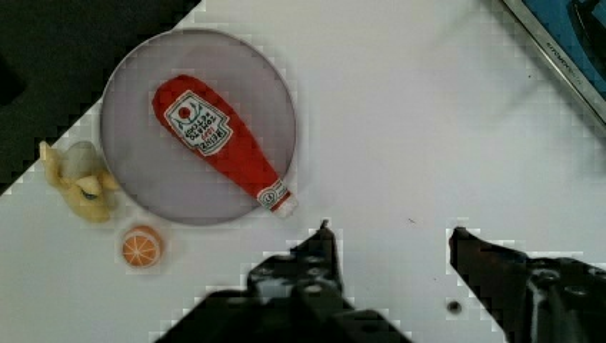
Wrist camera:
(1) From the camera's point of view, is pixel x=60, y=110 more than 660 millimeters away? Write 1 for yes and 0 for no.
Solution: 1
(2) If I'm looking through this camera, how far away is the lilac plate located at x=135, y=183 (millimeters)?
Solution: 555 millimeters
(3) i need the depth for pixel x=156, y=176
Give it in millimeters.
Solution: 559 millimeters
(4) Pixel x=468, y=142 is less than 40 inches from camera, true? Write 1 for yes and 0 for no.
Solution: 1
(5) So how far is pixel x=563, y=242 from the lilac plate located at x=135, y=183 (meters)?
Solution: 0.558 meters
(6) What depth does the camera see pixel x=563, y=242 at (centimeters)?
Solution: 57.9 centimeters
